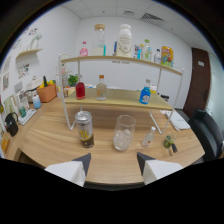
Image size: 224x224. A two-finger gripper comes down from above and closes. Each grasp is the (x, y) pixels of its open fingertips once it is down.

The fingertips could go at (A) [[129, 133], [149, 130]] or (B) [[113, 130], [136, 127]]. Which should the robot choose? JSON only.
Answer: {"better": "B", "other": "finger_hits_object"}

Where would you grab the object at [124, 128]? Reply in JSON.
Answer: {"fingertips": [[113, 125], [137, 129]]}

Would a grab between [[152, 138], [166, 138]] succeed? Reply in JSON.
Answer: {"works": false, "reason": "slips"}

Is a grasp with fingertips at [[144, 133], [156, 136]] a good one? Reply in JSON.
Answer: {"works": true}

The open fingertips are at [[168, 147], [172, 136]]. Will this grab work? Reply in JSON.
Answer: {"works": true}

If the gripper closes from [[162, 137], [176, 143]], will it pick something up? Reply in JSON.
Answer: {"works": true}

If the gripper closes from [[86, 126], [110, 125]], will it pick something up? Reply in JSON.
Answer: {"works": false, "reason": "finger_hits_object"}

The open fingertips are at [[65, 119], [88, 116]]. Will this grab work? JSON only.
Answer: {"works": false, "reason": "blocked"}

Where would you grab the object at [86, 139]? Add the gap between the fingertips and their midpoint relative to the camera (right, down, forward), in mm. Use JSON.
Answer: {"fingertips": [[73, 123], [94, 120]], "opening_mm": 75, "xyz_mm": [-93, 32, 280]}

